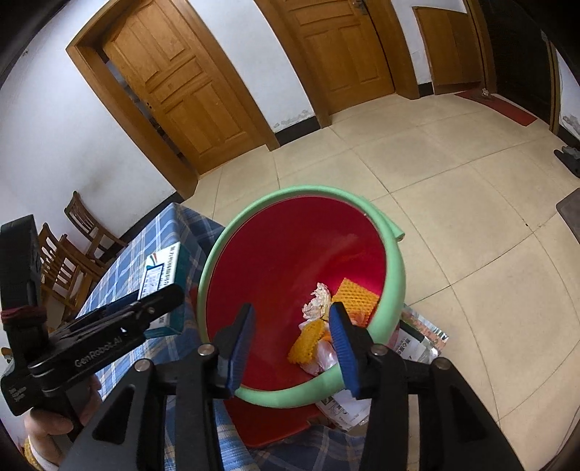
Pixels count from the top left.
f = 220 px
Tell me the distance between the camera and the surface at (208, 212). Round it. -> 152cm
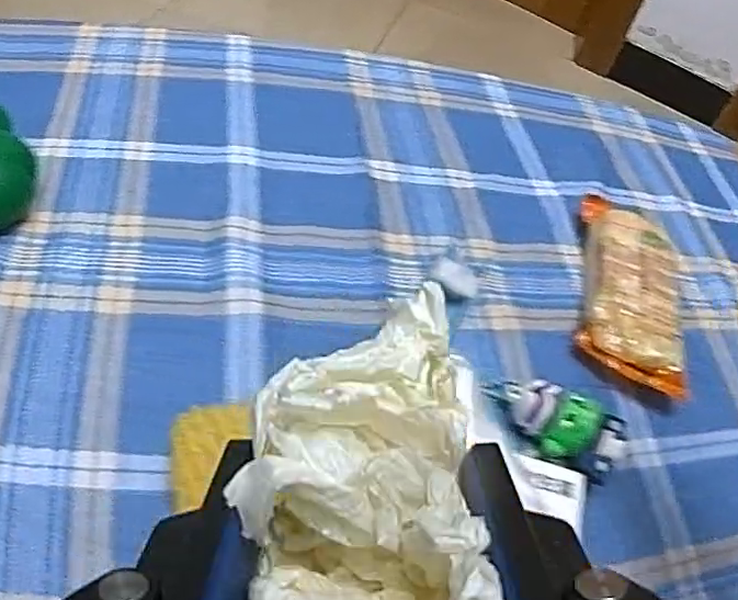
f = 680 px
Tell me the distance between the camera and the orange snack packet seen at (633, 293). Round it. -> 27cm
